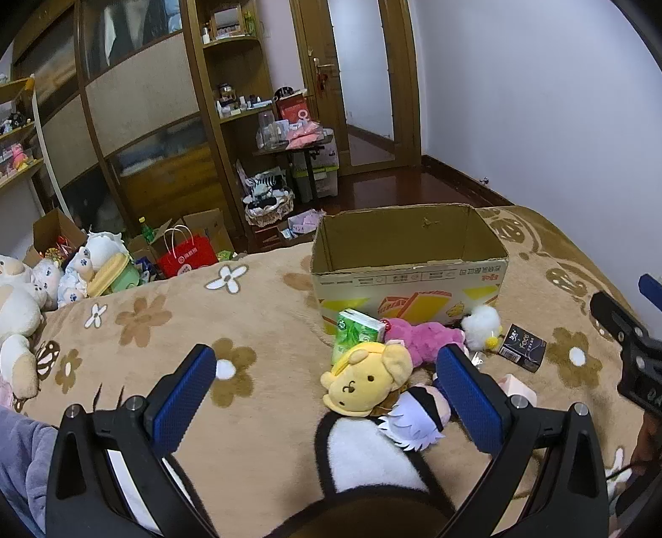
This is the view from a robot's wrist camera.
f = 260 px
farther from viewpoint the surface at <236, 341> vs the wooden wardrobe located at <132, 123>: wooden wardrobe located at <132, 123>
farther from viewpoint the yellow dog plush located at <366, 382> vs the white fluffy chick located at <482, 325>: white fluffy chick
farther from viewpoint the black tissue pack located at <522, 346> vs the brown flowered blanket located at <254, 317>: brown flowered blanket
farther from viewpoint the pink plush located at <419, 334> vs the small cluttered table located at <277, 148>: small cluttered table
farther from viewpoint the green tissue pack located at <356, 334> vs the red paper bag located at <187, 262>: red paper bag
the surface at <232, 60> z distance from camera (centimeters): 103.5
